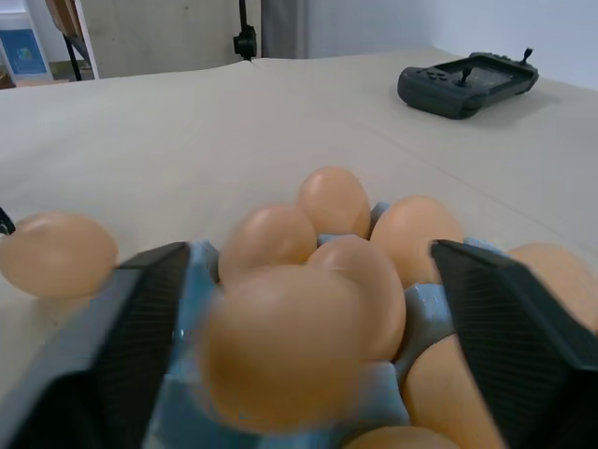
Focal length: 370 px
From the lens, the egg near (281, 359) is about 8 cm away.
Relative to the camera, point (405, 285) sits at a depth of 17 cm.
Along the camera's viewing axis, point (44, 253) is 17 cm out.
Checking point (388, 250) against point (196, 43), the one with less depth is point (388, 250).
